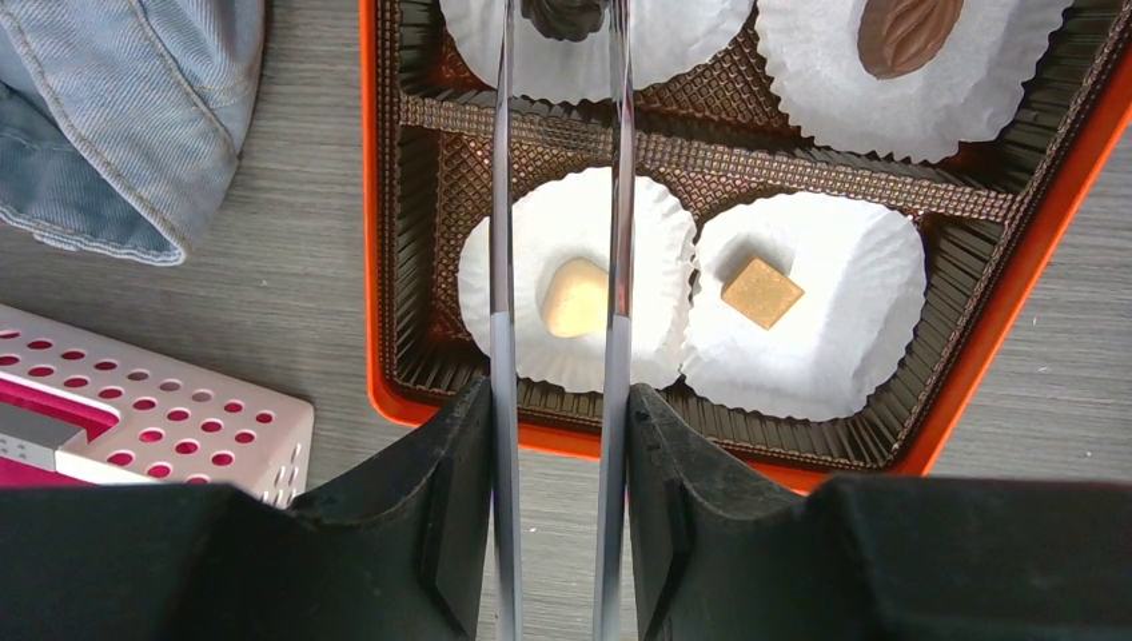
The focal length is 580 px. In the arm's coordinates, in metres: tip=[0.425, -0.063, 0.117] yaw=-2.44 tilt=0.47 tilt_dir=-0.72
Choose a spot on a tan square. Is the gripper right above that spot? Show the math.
Tan square: pixel (760, 293)
Spot straight below the gripper: (575, 286)
Error right in the image ≈ 0.070 m
Error up in the image ≈ 0.001 m
Image right, in the arm's axes = (cos(yaw), sin(yaw)) = (cos(-2.44), sin(-2.44)) = (-0.764, -0.645)
Image up, in the arm's axes = (-sin(yaw), cos(yaw)) = (0.645, -0.764)
Move = error right * image right + error up * image up = 0.070 * (-0.764, -0.645) + 0.001 * (0.645, -0.764) = (-0.053, -0.046) m
Target = tip + move = (0.425, -0.063) + (-0.053, -0.046) = (0.372, -0.109) m
Distance to move = sqrt((-0.053)^2 + (-0.046)^2) = 0.070 m
Lined up (within 0.02 m)? 0.070 >= 0.02, so no
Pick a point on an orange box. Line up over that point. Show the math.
Orange box: pixel (1091, 143)
Spot straight below the gripper: (575, 286)
Error right in the image ≈ 0.140 m
Error up in the image ≈ 0.060 m
Image right, in the arm's axes = (cos(yaw), sin(yaw)) = (cos(-2.44), sin(-2.44)) = (-0.764, -0.645)
Image up, in the arm's axes = (-sin(yaw), cos(yaw)) = (0.645, -0.764)
Move = error right * image right + error up * image up = 0.140 * (-0.764, -0.645) + 0.060 * (0.645, -0.764) = (-0.068, -0.136) m
Target = tip + move = (0.425, -0.063) + (-0.068, -0.136) = (0.357, -0.199) m
Distance to move = sqrt((-0.068)^2 + (-0.136)^2) = 0.152 m
Lined up before moving (within 0.02 m)? 0.152 >= 0.02, so no
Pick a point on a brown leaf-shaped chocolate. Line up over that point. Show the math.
Brown leaf-shaped chocolate: pixel (897, 46)
Spot straight below the gripper: (575, 286)
Error right in the image ≈ 0.102 m
Error up in the image ≈ 0.085 m
Image right, in the arm's axes = (cos(yaw), sin(yaw)) = (cos(-2.44), sin(-2.44)) = (-0.764, -0.645)
Image up, in the arm's axes = (-sin(yaw), cos(yaw)) = (0.645, -0.764)
Move = error right * image right + error up * image up = 0.102 * (-0.764, -0.645) + 0.085 * (0.645, -0.764) = (-0.023, -0.131) m
Target = tip + move = (0.425, -0.063) + (-0.023, -0.131) = (0.402, -0.194) m
Distance to move = sqrt((-0.023)^2 + (-0.131)^2) = 0.133 m
Lined up before moving (within 0.02 m)? 0.133 >= 0.02, so no
